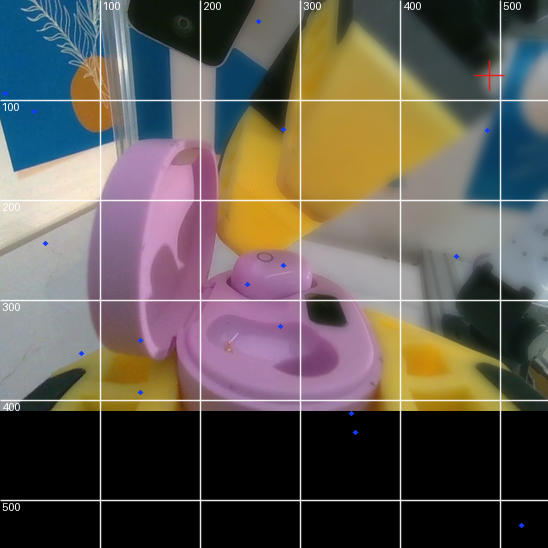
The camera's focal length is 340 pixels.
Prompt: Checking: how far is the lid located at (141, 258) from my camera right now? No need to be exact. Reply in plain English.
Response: Estimated at 2 inches.

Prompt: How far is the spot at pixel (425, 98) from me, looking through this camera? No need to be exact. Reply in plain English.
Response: Estimated at 3 inches.

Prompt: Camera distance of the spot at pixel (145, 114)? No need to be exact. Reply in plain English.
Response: 32 inches, roughly.

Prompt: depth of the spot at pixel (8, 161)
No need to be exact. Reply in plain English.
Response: 23 inches from the camera.

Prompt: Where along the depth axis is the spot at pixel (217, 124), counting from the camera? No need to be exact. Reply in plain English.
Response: It's roughly 30 inches from the lens.

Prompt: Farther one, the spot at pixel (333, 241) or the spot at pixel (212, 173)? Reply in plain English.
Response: The spot at pixel (333, 241) is deeper.

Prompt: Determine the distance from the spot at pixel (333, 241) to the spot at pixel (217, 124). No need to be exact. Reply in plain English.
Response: approx 15 inches

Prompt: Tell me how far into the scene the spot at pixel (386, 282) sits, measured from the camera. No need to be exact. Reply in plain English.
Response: I'd estimate 24 inches.

